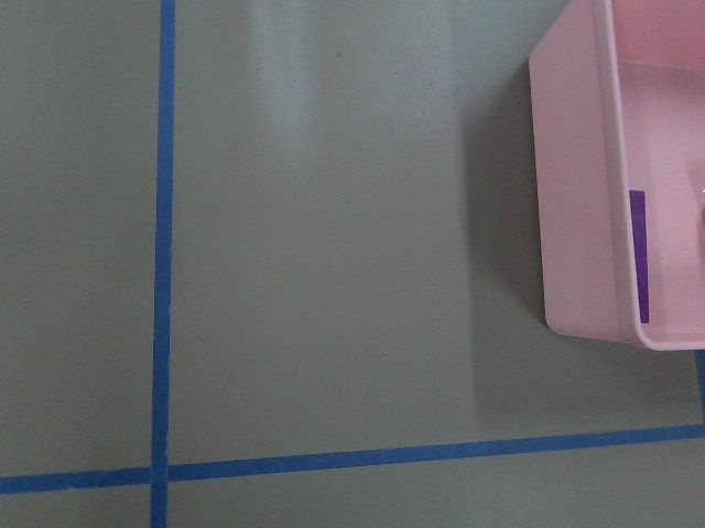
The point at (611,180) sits 30cm from the camera.
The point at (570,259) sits 34cm from the camera.
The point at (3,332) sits 31cm from the camera.
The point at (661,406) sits 38cm from the camera.
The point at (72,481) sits 30cm from the camera.
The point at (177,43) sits 35cm from the camera.
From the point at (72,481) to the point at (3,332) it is 10cm.
